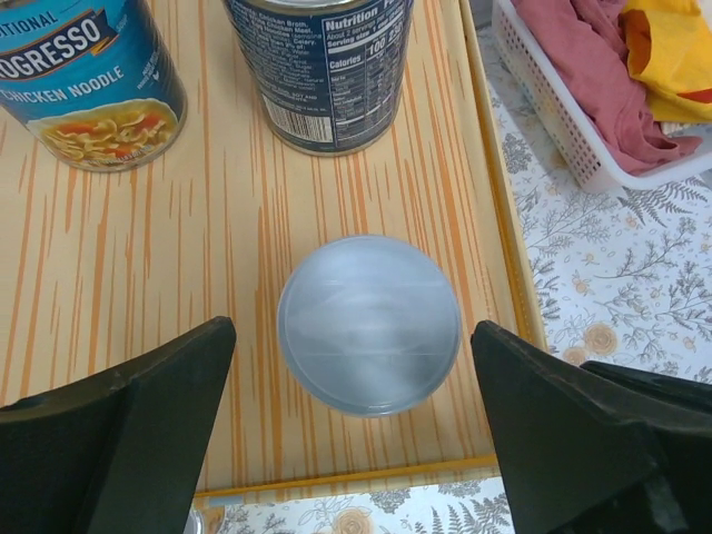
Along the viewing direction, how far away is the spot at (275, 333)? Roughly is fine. around 22 cm
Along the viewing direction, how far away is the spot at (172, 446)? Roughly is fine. around 11 cm
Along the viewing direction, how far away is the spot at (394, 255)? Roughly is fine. around 17 cm
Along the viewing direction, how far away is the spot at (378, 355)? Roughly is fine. around 16 cm
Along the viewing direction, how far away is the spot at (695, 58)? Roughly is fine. around 49 cm
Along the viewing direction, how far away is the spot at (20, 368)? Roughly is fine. around 21 cm
